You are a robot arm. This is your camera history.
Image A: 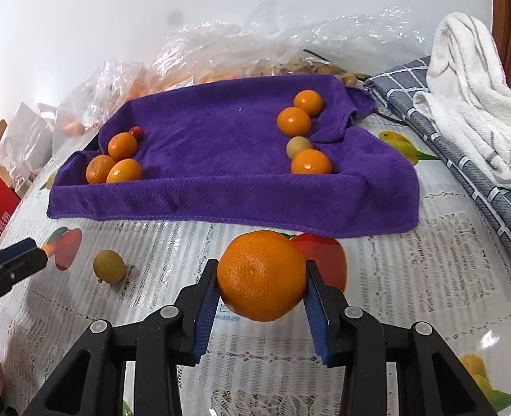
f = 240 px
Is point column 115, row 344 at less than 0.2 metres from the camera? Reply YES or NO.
YES
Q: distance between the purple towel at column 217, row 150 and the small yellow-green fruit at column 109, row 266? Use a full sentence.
The straight-line distance between the purple towel at column 217, row 150 and the small yellow-green fruit at column 109, row 266 is 0.157 metres.
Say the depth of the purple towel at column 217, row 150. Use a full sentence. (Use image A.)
Relative to the camera, the purple towel at column 217, row 150 sits at a depth of 0.248 metres.
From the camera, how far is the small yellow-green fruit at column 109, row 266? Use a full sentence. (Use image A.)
The distance from the camera to the small yellow-green fruit at column 109, row 266 is 0.154 metres.
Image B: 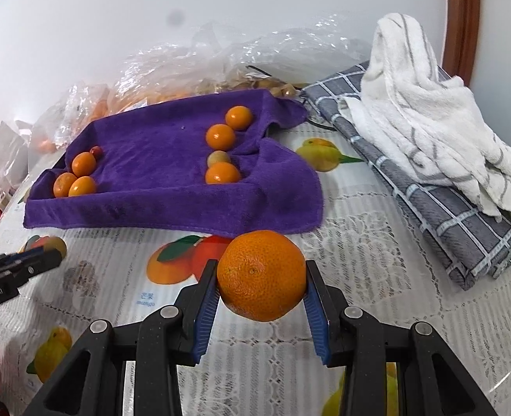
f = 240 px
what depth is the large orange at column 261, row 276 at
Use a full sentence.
The depth of the large orange at column 261, row 276 is 0.096 metres.
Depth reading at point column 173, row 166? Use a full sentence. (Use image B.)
From where the picture was taken, point column 173, row 166 is about 0.268 metres away.
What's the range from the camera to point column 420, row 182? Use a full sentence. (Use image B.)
The estimated depth of point column 420, row 182 from the camera is 0.175 metres.
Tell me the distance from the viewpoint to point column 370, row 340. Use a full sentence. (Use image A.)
From where the picture was taken, point column 370, row 340 is about 0.062 metres away.
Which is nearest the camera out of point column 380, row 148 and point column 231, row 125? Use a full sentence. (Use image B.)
When point column 380, row 148 and point column 231, row 125 are compared by distance to the camera, the closer is point column 380, row 148.
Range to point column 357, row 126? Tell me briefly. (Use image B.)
The depth of point column 357, row 126 is 0.223 metres.
